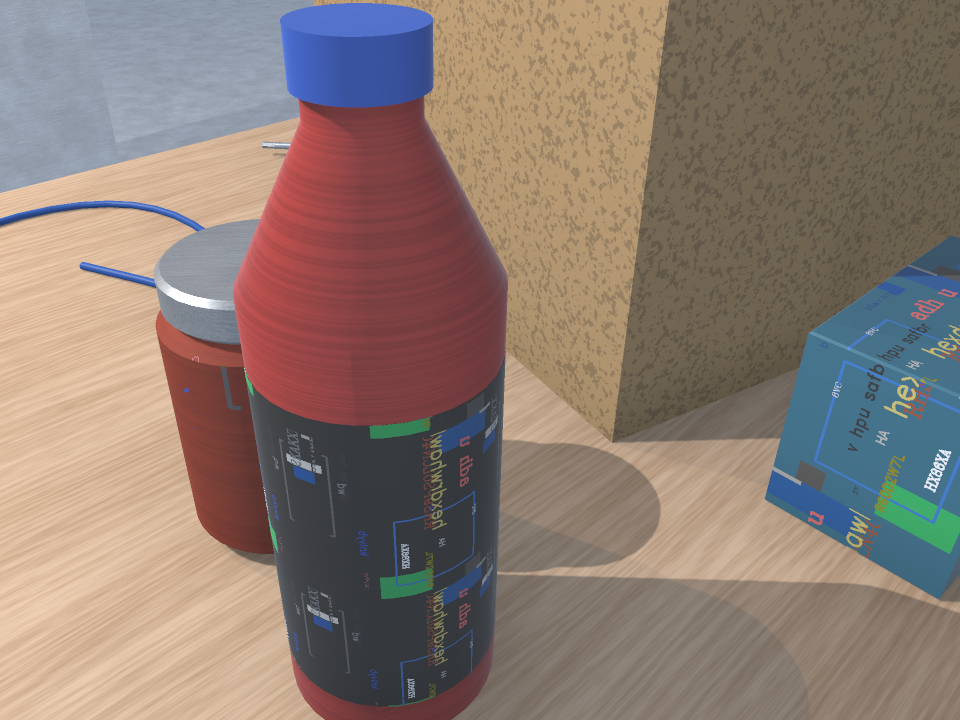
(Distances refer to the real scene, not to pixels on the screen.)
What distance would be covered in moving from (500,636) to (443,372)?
129 mm

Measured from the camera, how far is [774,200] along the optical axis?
13.51 inches

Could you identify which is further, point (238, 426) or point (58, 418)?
point (58, 418)

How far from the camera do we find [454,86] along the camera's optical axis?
1.299ft

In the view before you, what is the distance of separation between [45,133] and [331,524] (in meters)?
1.309

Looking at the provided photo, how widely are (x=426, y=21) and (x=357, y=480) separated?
9.9 centimetres

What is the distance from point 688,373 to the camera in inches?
14.54

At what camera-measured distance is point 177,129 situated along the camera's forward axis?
259.1 cm

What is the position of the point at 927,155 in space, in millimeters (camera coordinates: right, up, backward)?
(199, 91, -384)

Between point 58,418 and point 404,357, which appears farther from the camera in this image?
point 58,418

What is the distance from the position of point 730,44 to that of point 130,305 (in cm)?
32.3

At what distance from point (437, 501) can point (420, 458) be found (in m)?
0.015

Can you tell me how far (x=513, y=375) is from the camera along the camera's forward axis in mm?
405

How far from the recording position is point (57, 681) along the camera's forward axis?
0.865 ft

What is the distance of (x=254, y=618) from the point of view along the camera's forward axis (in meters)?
0.285

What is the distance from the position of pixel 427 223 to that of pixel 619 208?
155 millimetres

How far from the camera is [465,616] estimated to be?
9.25 inches

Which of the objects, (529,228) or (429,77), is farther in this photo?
(529,228)

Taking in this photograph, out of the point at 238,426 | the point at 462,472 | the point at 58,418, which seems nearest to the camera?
the point at 462,472

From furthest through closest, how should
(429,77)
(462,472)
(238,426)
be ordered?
(238,426)
(462,472)
(429,77)

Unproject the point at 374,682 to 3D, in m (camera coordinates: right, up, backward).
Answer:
(-0.029, -0.088, -0.235)

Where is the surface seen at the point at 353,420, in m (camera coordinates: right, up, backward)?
(-0.027, -0.013, -0.186)

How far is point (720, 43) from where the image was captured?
0.944 ft
